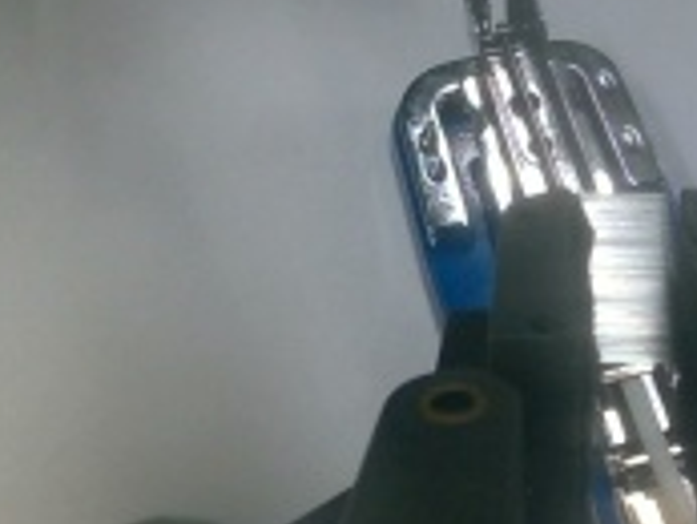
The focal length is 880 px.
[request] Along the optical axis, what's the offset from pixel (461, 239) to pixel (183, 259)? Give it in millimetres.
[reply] 30 mm
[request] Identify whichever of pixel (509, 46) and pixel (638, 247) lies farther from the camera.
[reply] pixel (509, 46)
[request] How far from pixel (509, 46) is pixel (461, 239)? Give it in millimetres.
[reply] 44 mm
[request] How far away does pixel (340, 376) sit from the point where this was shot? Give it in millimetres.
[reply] 189 mm
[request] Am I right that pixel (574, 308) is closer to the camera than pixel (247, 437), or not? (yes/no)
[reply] yes
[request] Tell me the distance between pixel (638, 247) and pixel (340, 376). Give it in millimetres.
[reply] 107 mm
